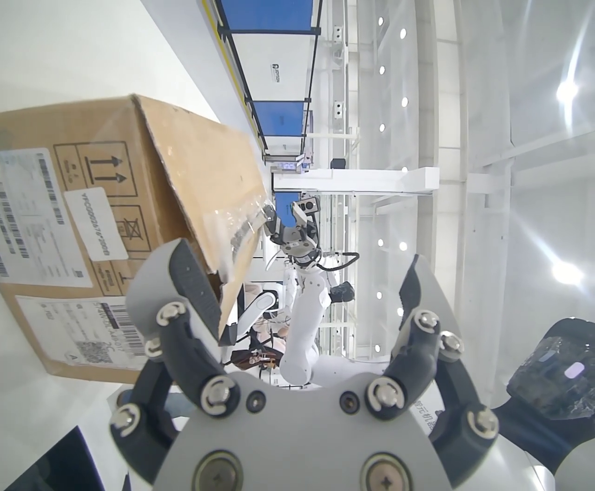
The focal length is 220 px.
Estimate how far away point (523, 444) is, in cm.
29.7
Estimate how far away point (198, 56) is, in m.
1.960
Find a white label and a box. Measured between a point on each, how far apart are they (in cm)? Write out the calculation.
White label: pixel (89, 207), depth ≈ 13.6 cm
Box: pixel (100, 183), depth ≈ 13.0 cm
Offset across the image ≈ 1.8 cm
Depth offset = 13.6 - 13.0 = 0.6 cm
Straight-line distance = √(offset across the image² + depth offset²) = √(1.8² + 0.6²) = 1.9 cm
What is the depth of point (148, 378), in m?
0.073
